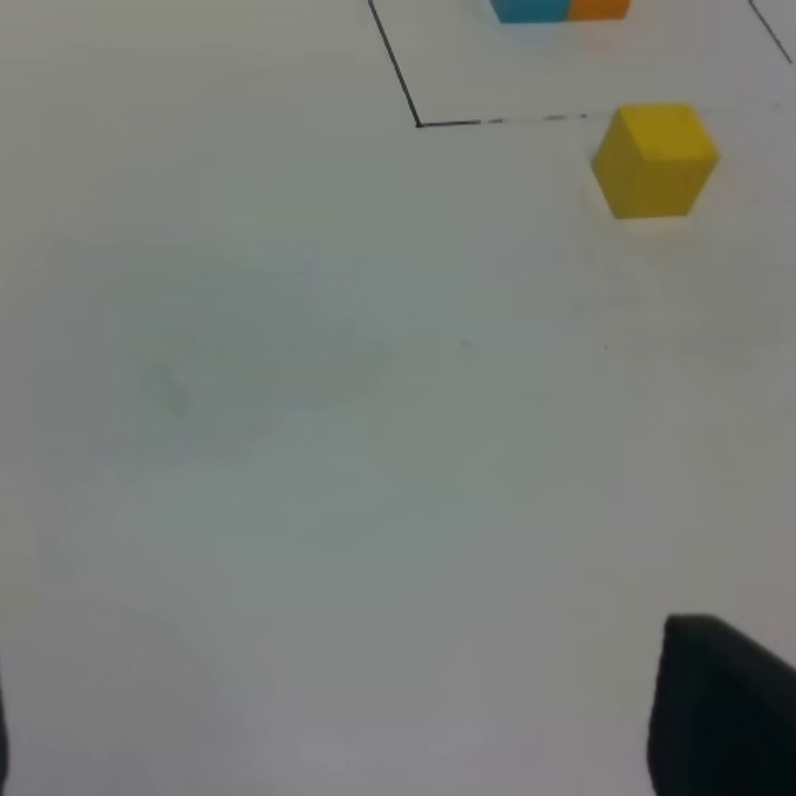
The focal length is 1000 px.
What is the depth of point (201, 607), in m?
0.359
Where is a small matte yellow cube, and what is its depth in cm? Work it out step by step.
Position in the image: (657, 156)
Edges: (594, 161), (717, 161)
Span in pixels = 717 - 594 = 123 px
True span ~ 6.0 cm
Depth = focal length * true span / span in pixels = 1000 * 6.0 / 123 = 48.8 cm
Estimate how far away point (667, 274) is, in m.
0.484
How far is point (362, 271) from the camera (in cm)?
46.4
